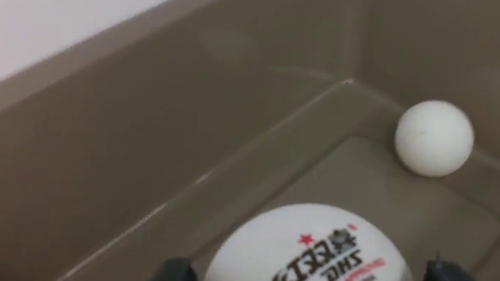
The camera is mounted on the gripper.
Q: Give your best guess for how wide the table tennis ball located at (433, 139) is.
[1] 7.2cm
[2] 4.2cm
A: 2
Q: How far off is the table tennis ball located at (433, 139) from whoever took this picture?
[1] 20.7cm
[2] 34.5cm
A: 2
